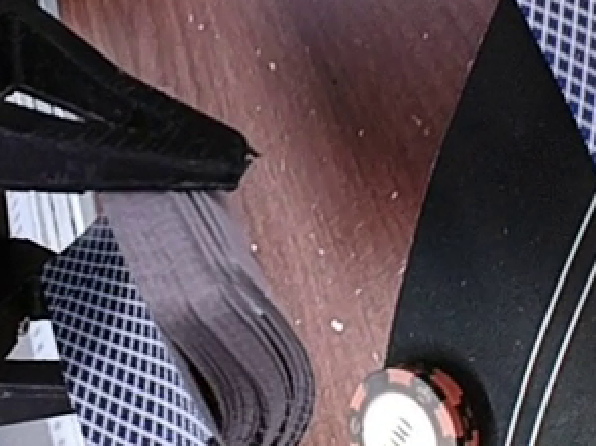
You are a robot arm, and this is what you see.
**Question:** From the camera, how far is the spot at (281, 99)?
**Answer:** Approx. 23.1cm

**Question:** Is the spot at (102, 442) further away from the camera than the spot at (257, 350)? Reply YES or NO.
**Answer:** YES

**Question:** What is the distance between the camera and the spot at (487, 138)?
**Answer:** Approx. 16.4cm

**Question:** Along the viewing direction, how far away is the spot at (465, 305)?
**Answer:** Approx. 17.2cm

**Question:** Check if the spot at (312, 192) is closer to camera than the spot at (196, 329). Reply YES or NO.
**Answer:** NO

